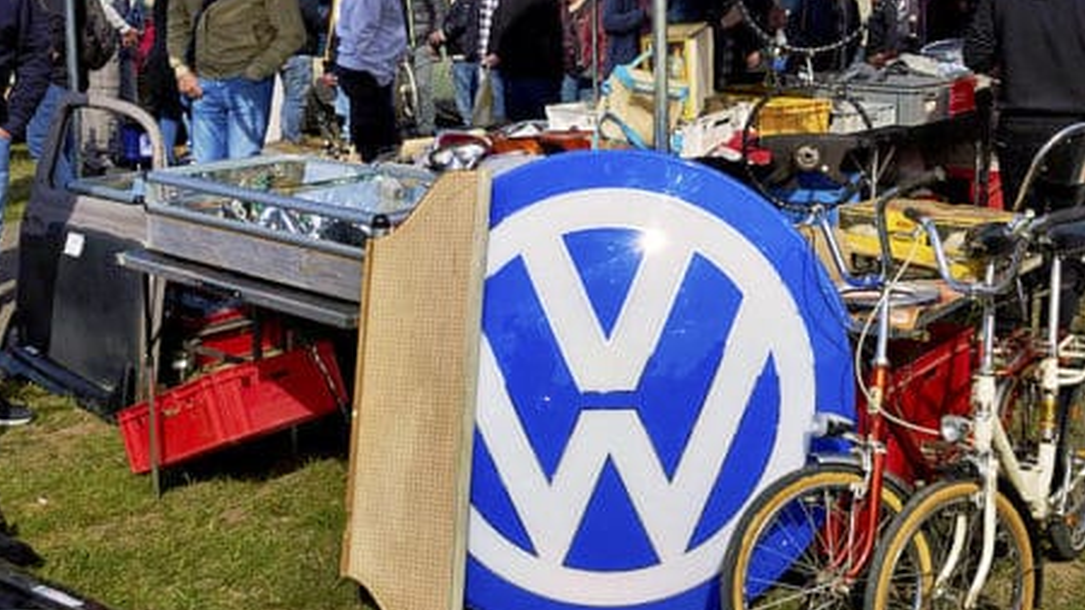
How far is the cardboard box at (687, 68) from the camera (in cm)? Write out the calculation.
Opposite edges: (690, 22), (691, 119)
Actual span ≈ 33.8 cm
Span in the image = √((691 - 690)² + (119 - 22)²) = 97 px
Focal length ≈ 1200 px
Depth = focal length · actual span / span in the image = 1200 · 33.8 / 97 = 418.1 cm
